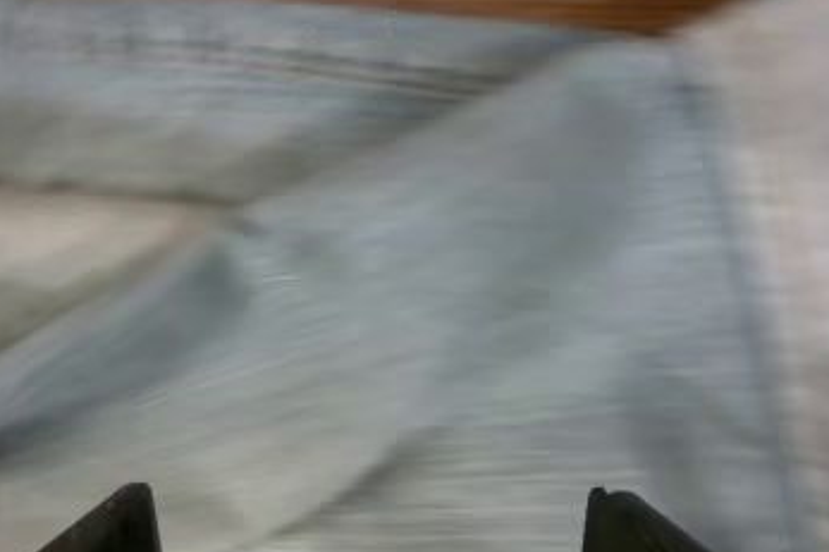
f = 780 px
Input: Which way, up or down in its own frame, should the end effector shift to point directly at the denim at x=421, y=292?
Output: Down.
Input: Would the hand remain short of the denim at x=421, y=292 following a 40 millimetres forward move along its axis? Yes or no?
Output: Yes.
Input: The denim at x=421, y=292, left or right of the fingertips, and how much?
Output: 8 millimetres to the right.
